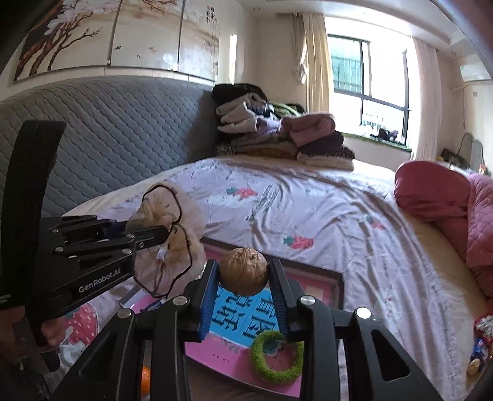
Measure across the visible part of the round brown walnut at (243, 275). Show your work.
Actual size ≈ 3.0 cm
Edge pixels: (243, 247), (243, 296)
Size in the image = 296 - 247 = 49 px
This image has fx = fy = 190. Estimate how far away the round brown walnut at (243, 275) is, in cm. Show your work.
Distance = focal length × actual size / size in the image = 190 × 3.0 / 49 = 11.6 cm
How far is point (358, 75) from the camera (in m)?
2.12
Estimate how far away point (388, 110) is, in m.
2.17
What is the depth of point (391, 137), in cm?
203.3
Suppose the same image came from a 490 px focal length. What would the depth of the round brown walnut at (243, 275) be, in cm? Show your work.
Distance = focal length × actual size / size in the image = 490 × 3.0 / 49 = 30.0 cm
